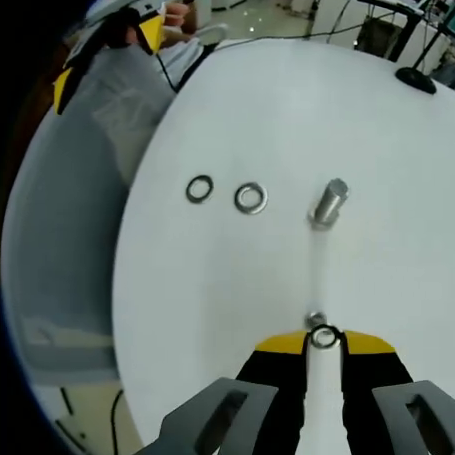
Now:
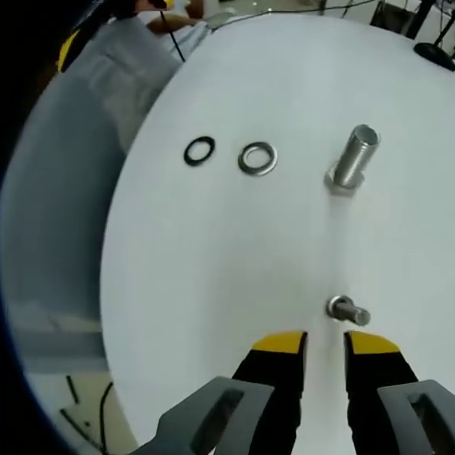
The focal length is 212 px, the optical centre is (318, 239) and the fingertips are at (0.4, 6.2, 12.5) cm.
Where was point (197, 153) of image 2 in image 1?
[198, 191]
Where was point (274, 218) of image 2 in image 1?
[265, 251]
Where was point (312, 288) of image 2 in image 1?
[295, 308]
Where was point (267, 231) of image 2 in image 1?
[260, 262]
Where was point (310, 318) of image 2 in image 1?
[295, 330]
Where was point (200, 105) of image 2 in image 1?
[196, 141]
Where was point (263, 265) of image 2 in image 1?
[256, 289]
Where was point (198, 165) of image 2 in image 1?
[199, 202]
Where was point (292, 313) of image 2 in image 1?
[280, 326]
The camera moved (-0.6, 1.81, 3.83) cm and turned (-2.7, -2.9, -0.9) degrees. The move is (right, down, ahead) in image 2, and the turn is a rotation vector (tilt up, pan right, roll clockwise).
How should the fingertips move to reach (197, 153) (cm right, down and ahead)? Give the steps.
Match in image 1: (198, 191)
Lens distortion: too large to triangulate
Depth by eye ≈ 17.1 cm
Right of the camera ≈ -11.7 cm
Down from the camera ≈ -8.4 cm
Offset = (right, down, depth) − fingertips = (-11.7, -8.4, 17.1) − (0.4, 6.2, 12.5) = (-12.1, -14.6, 4.6) cm
Would closing now pinch that exact spot? no
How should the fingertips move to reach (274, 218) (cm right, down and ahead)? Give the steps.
Match in image 1: (265, 251)
Lens distortion: small
Corrected for the turn = (265, 251) rotated by (2.7, 2.9, 0.9) degrees = (276, 240)
Disparity in y = 240 − 218 = 22 px
Pixels from centre = 240 − 239 = 1 px
Depth = (focal length × move down − pixels from centre × move ahead) ÷ disparity = (212 × 1.81 − 1 × 3.83) ÷ 22 = (383.72 − 3.83) ÷ 22 = 379.89 ÷ 22 = 17.3 cm
Right of the camera = (x − centre x) × depth ÷ focal length = (274 − 318) × 17.3 ÷ 212 = -3.6 cm
Down from the camera = (y − centre y) × depth ÷ focal length = (218 − 239) × 17.3 ÷ 212 = -1.7 cm
Offset = (right, down, depth) − fingertips = (-3.6, -1.7, 17.3) − (0.4, 6.2, 12.5) = (-4.0, -7.9, 4.8) cm
Would closing now pinch that exact spot? no
